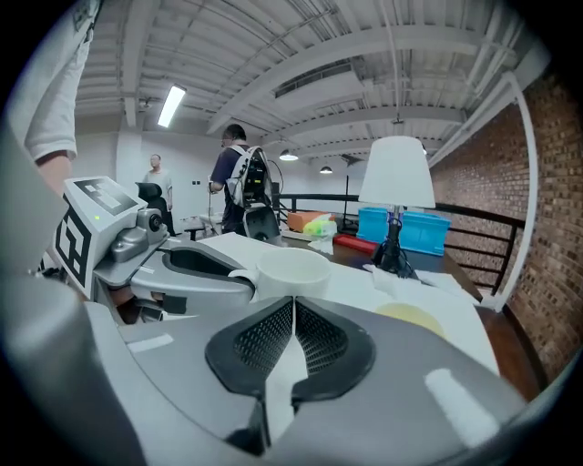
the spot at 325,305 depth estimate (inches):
3.5
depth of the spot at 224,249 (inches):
12.4
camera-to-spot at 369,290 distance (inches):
10.7
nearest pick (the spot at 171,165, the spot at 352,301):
spot at 352,301
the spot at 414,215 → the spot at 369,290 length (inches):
16.8
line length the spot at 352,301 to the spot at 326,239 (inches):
13.6
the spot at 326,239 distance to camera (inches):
22.6
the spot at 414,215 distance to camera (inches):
18.0
